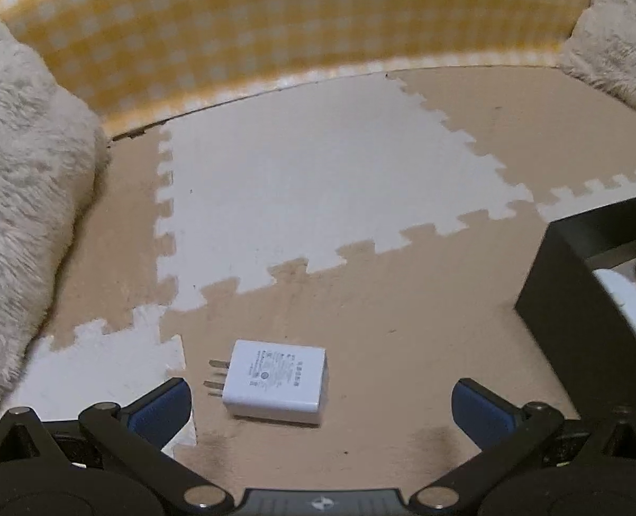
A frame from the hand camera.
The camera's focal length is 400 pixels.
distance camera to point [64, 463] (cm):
5.9
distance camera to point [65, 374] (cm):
21.1
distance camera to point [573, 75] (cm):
48.7
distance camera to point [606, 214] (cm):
18.3
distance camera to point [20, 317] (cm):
20.9
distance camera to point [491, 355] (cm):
20.1
